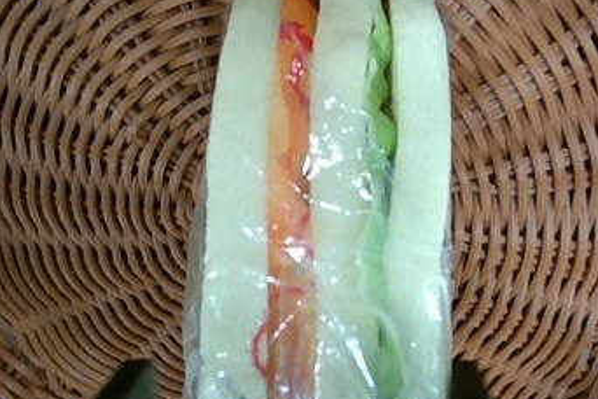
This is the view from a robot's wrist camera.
Q: in the photo, which way should the gripper shift sideways to get out of the way of the reddish-brown wicker basket located at (18, 90)?
A: Right.
Q: Relative to the reddish-brown wicker basket located at (18, 90), is the sandwich located at (324, 300) on the left or the right in the image?
A: Right.
Q: Seen from the camera, does the sandwich located at (324, 300) appear farther or closer than the reddish-brown wicker basket located at (18, 90)?
A: Closer.
Q: If someone slid the reddish-brown wicker basket located at (18, 90) over to the sandwich located at (324, 300), would it travel up or down in the frame?
A: Down.
